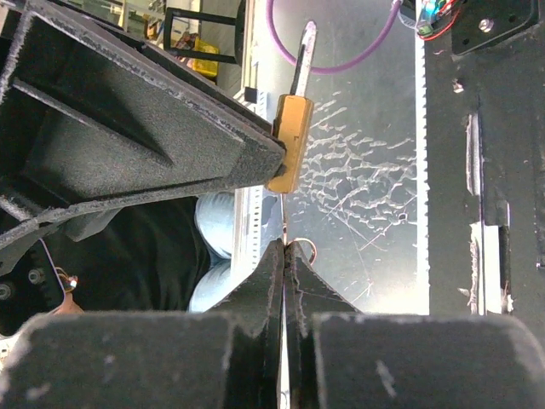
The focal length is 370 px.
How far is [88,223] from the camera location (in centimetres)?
17.8

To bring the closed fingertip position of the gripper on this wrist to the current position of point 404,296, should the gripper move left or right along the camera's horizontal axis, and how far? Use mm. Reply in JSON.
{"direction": "right", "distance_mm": 128}

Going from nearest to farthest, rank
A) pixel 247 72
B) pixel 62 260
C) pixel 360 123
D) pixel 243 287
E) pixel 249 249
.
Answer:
1. pixel 243 287
2. pixel 360 123
3. pixel 249 249
4. pixel 247 72
5. pixel 62 260

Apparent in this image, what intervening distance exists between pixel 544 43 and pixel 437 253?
188 millimetres

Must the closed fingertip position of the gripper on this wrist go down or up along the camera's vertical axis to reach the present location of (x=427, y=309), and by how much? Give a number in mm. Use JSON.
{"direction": "down", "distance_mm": 82}

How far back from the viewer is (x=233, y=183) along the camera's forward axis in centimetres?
11.6

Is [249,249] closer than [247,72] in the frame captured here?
Yes

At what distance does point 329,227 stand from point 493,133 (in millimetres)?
229

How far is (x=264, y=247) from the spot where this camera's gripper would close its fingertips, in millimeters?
486

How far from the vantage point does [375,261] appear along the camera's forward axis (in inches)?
15.81

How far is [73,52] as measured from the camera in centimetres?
11.4

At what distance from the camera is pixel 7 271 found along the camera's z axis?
0.476 feet

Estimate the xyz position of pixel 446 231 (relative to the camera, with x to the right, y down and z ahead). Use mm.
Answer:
(159, 24, 328)

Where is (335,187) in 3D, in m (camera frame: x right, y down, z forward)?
(0.083, -0.023, 0.474)

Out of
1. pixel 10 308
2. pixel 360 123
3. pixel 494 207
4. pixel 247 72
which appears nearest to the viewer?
pixel 10 308

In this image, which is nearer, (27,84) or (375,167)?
(27,84)

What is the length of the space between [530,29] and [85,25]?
12.76 inches

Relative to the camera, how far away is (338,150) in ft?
1.56

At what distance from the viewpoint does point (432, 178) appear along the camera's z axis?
1.137 feet

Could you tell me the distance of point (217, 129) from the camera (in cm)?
11.2

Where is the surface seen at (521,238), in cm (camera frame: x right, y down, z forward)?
(19.1, 2.6, 27.2)

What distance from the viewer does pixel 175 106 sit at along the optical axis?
0.370 feet

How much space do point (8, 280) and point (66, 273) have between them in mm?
776

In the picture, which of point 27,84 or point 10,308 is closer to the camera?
point 27,84

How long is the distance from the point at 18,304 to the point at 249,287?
0.486 feet

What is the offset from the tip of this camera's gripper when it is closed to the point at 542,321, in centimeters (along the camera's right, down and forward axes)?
(19.0, 6.7, 10.6)

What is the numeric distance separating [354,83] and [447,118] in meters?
0.16
